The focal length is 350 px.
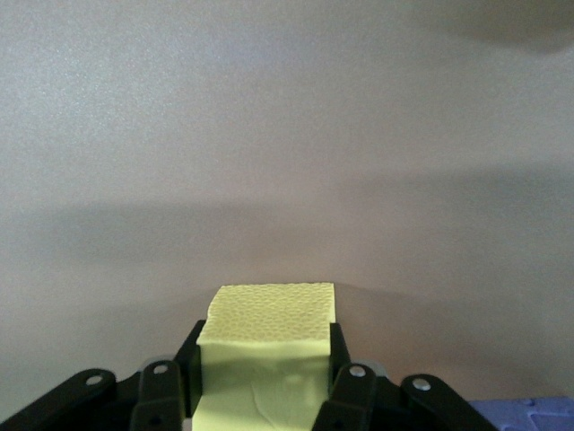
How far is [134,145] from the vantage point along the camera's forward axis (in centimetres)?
17.1

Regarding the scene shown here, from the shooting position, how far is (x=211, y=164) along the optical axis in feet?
0.56

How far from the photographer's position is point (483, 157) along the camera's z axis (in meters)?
0.16

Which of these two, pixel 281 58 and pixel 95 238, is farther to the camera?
pixel 95 238

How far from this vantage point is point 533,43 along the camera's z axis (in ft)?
0.49

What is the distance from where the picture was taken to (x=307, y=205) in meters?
0.17

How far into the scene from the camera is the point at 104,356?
0.658 feet

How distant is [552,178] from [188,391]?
7.21 inches

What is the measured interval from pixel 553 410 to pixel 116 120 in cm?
26.9

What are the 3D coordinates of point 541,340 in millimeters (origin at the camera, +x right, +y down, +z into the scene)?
(133, 64, 182)

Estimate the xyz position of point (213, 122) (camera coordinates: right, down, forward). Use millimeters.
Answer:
(-37, -46, 166)

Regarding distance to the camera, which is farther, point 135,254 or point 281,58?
point 135,254

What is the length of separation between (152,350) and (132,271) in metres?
0.05

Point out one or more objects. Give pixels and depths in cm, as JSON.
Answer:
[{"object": "yellow block", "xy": [266, 345], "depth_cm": 13.1}]

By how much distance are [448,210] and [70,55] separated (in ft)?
0.64

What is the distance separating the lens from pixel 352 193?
16.9cm

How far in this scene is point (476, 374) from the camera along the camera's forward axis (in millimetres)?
188
